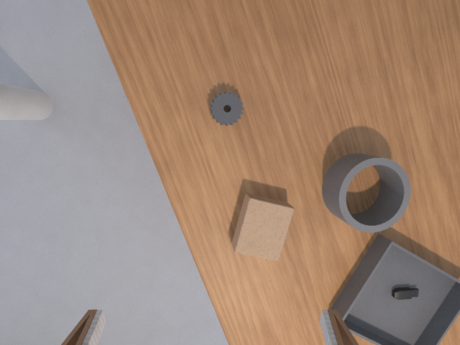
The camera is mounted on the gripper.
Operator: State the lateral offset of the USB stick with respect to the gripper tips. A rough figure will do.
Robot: Right: 10 inches.
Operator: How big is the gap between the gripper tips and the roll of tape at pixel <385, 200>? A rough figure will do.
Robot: 14 inches.
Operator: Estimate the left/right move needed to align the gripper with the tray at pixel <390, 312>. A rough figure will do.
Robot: Right: 10 inches.
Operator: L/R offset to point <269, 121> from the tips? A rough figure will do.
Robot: Right: 2 inches.
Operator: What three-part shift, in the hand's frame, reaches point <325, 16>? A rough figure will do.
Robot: Right: 5 inches, then up: 4 inches, then forward: 14 inches.
